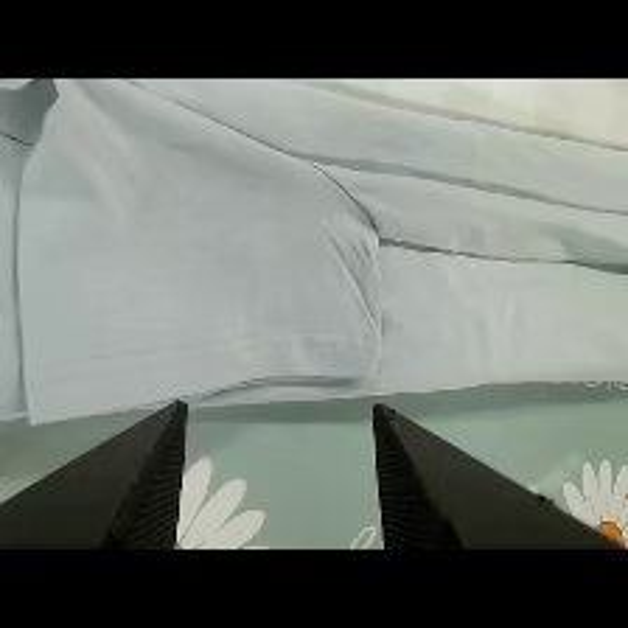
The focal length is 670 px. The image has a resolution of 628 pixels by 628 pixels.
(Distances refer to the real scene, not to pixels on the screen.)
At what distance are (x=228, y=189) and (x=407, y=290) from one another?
120 mm

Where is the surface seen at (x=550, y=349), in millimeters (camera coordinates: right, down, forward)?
(168, 16, 438)

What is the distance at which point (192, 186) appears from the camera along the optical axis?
1.073ft

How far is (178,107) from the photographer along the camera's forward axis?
32.6 centimetres

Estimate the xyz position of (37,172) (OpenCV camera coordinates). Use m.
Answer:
(-0.111, -0.067, 0.294)

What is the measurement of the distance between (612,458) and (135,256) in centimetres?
34.8

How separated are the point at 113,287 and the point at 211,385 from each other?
66 mm

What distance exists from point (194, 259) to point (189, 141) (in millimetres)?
58

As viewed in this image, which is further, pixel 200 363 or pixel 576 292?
pixel 576 292

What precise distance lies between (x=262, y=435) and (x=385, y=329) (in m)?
0.094

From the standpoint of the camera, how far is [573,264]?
453 millimetres

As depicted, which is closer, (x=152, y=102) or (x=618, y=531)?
(x=152, y=102)

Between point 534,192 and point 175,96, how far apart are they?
0.795ft

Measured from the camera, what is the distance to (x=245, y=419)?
0.333 meters

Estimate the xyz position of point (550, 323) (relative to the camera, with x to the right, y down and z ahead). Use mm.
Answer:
(168, -1, 439)

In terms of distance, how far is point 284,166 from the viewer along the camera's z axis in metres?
0.352

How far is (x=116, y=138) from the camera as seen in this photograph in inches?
12.24

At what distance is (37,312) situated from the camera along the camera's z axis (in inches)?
11.45

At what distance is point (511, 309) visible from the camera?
0.423 meters

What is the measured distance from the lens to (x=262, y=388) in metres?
0.339
